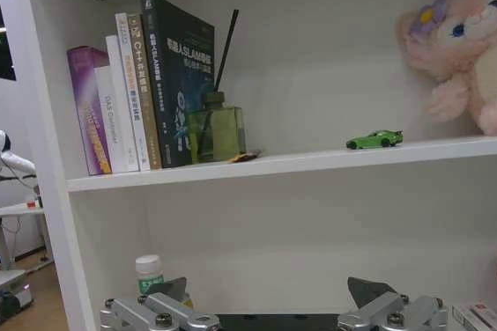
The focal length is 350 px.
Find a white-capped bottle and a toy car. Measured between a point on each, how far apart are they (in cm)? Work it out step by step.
White-capped bottle: pixel (149, 275), depth ≈ 55.5 cm
Toy car: pixel (374, 139), depth ≈ 50.5 cm
Offset in the image plane ≈ 40.3 cm
Depth offset = 55.5 − 50.5 = 5.0 cm
Distance = √(offset in the image plane² + depth offset²) = √(40.3² + 5.0²) = 40.6 cm
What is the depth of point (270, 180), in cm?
71.4
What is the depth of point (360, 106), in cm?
66.0
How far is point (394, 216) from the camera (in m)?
0.689
